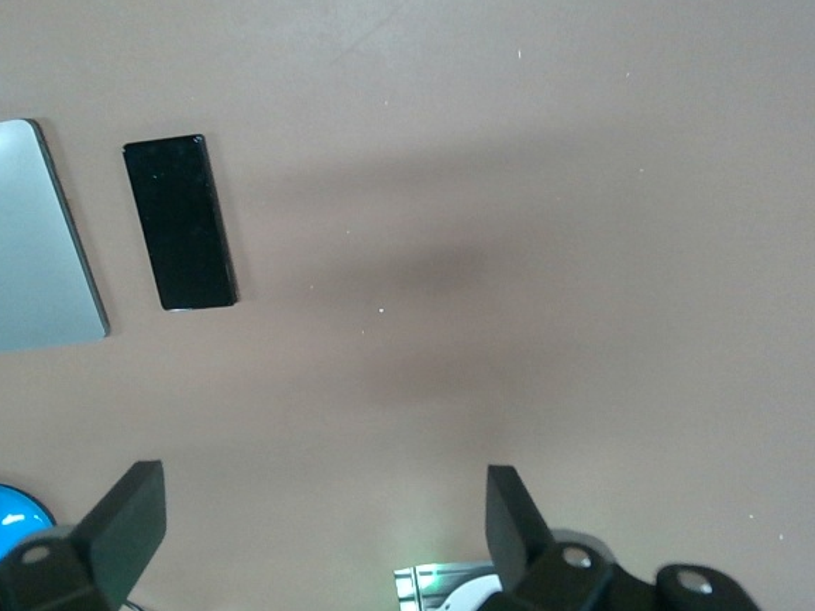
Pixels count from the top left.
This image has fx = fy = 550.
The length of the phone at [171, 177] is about 15.7 centimeters.
